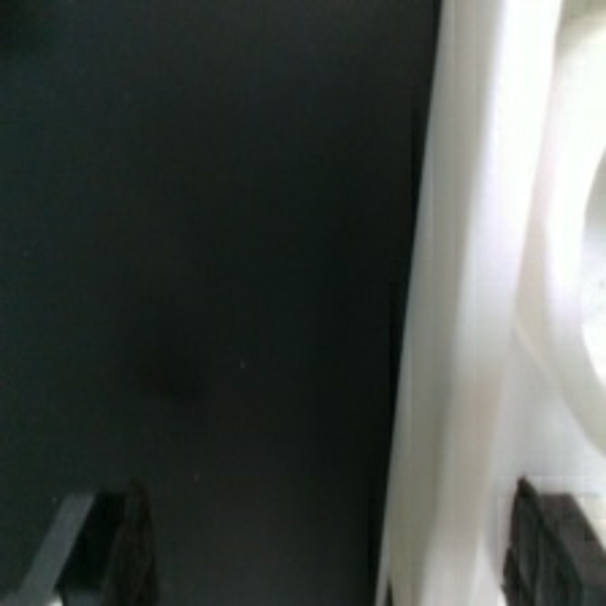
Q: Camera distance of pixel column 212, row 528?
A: Pixel column 212, row 528 has a depth from the camera of 9.6 centimeters.
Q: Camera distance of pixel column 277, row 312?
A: Pixel column 277, row 312 has a depth from the camera of 8.6 centimeters.
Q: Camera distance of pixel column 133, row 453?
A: Pixel column 133, row 453 has a depth from the camera of 9.4 centimeters.
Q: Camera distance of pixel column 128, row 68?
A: Pixel column 128, row 68 has a depth from the camera of 8.1 centimeters.
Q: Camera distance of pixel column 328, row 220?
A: Pixel column 328, row 220 has a depth from the camera of 8.2 centimeters.
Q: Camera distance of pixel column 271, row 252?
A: Pixel column 271, row 252 has a depth from the camera of 8.4 centimeters.
